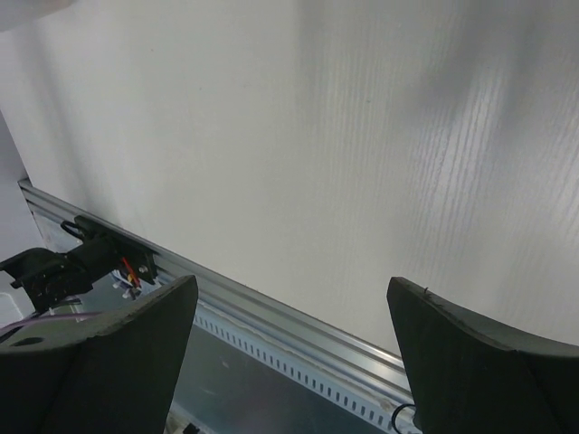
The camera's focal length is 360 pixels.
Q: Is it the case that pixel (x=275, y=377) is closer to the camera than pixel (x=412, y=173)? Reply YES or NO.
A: NO
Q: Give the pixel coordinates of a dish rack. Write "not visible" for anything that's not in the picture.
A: not visible
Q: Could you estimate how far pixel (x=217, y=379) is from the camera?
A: 62.7 centimetres
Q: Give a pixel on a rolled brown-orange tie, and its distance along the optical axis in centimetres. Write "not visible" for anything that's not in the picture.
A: not visible
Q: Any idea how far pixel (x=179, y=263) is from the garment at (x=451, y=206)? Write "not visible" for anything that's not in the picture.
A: not visible
